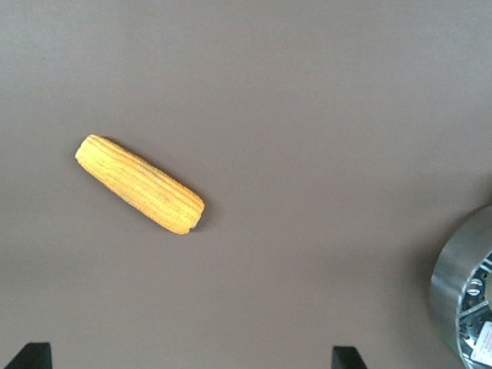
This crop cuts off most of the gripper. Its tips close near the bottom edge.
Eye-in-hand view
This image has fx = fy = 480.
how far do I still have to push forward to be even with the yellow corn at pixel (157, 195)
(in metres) Something like 0.363 metres.
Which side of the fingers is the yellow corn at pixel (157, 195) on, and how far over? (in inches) Around 2.5 inches left.
